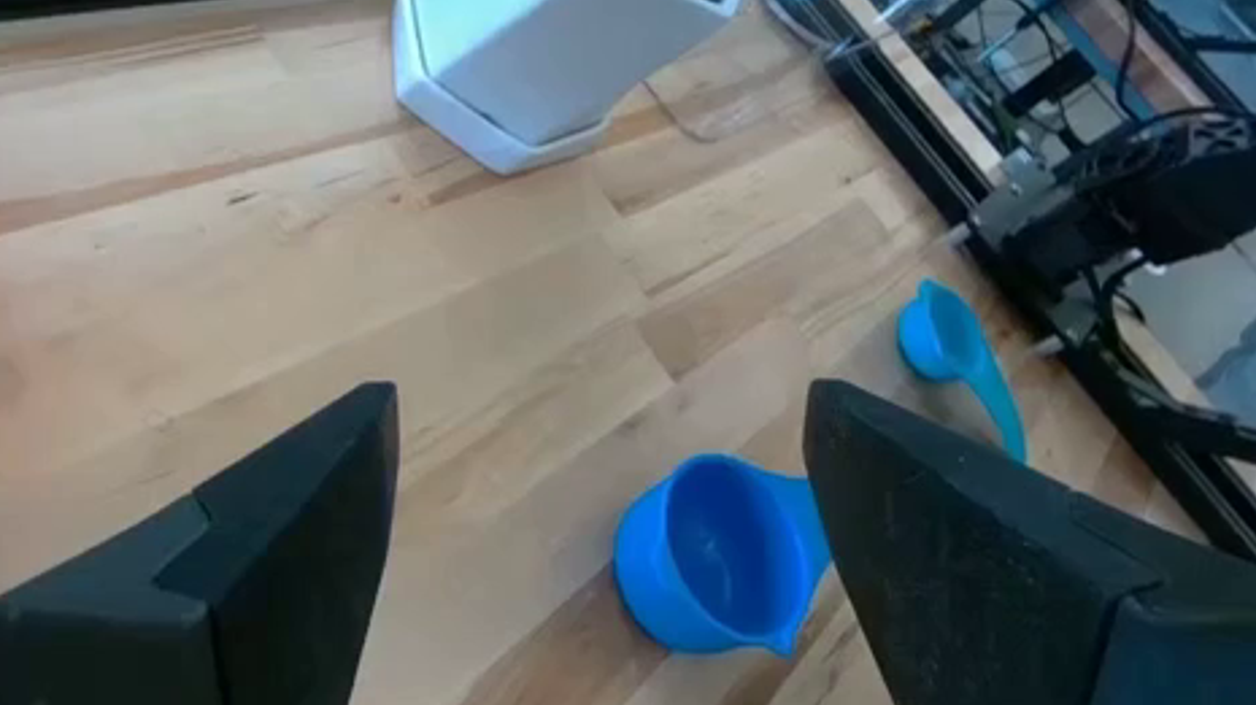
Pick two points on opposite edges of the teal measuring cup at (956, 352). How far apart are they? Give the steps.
True size ≈ 10.5 cm
Endpoints: (906, 302), (1023, 419)
Apparent size = √((1023 − 906)² + (419 − 302)²) = 165 px
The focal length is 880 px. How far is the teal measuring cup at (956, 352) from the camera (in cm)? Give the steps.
Depth = focal length × true size ÷ apparent size = 880 × 10.5 ÷ 165 = 56.0 cm
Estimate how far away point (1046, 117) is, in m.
2.692
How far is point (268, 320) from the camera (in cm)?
34.7
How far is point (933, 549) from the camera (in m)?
0.078
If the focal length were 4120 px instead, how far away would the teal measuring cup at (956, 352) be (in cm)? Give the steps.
Depth = focal length × true size ÷ apparent size = 4120 × 10.5 ÷ 165 = 262.2 cm
